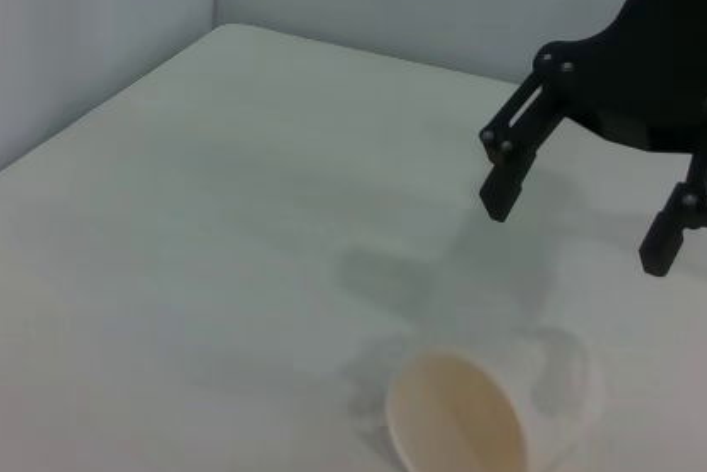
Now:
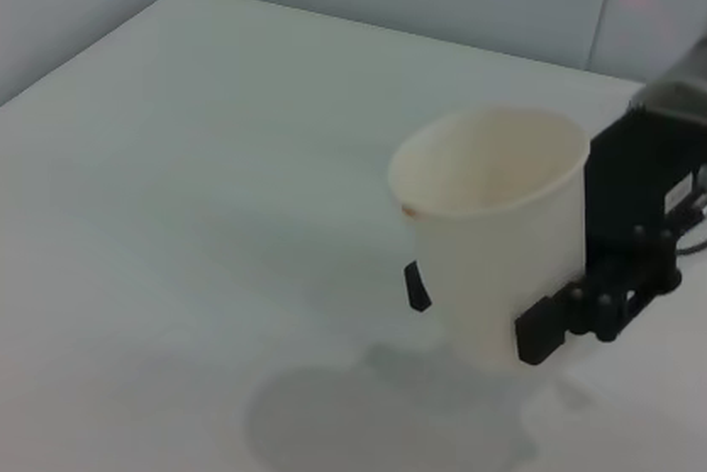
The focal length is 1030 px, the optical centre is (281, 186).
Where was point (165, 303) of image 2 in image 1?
[208, 323]
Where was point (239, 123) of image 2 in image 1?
[281, 154]
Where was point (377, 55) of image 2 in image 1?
[416, 90]
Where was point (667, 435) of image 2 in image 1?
[701, 459]
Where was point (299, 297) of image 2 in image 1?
[337, 320]
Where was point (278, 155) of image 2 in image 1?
[319, 184]
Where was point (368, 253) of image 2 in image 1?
[406, 279]
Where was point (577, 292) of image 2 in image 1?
moved
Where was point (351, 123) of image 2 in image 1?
[390, 154]
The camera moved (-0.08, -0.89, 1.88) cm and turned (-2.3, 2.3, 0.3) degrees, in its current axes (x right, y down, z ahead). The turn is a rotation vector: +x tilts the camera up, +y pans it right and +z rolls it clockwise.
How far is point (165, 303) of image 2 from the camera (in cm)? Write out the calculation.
Same point in image 1: (208, 323)
Lens distortion: small
Corrected for the turn = (208, 323) rotated by (2.3, -2.3, -0.3) degrees = (167, 282)
Disparity in y = 282 - 303 = -21 px
Pixels from centre = 282 - 186 = 96 px
Depth = (focal length * move down - pixels from centre * move ahead) / disparity = (1030 * (-0.89) - 96 * 1.88) / (-21) = (-916.7 - 180.48) / (-21) = -1097.18 / (-21) = 52.2 cm
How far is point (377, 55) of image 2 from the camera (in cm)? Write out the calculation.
Same point in image 1: (416, 90)
Lens distortion: small
Corrected for the turn = (416, 90) rotated by (2.3, -2.3, -0.3) degrees = (374, 48)
Disparity in y = 48 - 55 = -7 px, too small to triangulate
Depth ~ 86.3 cm
